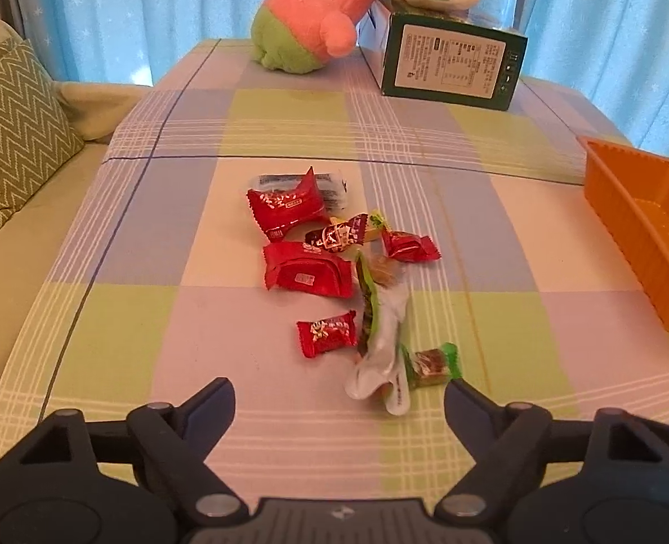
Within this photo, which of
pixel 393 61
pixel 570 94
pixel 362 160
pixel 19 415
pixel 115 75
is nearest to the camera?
pixel 19 415

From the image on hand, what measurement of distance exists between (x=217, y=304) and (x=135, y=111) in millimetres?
340

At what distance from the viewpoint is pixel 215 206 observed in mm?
364

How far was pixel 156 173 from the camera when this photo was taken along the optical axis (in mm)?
392

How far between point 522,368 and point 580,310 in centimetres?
9.5

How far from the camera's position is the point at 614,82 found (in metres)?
0.740

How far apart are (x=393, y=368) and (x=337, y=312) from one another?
0.066m

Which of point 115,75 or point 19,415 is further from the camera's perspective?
point 115,75

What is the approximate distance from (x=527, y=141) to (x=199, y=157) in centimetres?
42.1

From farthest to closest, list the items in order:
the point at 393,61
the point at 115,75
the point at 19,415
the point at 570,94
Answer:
the point at 115,75 → the point at 570,94 → the point at 393,61 → the point at 19,415

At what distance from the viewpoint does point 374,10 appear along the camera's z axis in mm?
579

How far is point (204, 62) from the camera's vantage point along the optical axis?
603 millimetres

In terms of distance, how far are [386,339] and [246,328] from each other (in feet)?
0.313

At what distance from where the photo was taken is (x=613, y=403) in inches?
10.25

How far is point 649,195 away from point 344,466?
21.10 inches

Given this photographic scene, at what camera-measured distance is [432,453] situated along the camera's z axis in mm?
233

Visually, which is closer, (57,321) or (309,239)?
(57,321)

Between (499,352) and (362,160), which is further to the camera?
(362,160)

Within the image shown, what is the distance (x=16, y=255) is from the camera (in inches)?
28.14

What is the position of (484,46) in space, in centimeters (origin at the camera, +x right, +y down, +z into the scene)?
(20.6, -31.4, 49.9)

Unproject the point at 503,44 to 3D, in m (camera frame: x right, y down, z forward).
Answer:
(0.235, -0.321, 0.496)

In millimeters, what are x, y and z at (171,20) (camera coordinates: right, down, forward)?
(-418, -645, 884)

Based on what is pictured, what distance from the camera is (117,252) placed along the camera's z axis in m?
0.318
